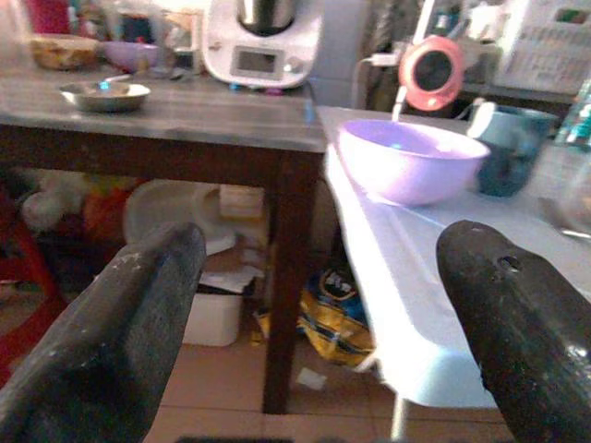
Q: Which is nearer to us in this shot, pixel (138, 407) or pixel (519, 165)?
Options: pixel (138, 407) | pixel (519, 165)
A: pixel (138, 407)
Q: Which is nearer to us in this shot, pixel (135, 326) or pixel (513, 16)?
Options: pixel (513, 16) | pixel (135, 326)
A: pixel (135, 326)
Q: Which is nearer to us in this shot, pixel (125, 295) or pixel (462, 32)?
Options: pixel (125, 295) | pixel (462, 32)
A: pixel (125, 295)
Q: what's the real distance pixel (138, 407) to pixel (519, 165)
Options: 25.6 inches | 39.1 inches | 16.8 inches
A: 16.8 inches
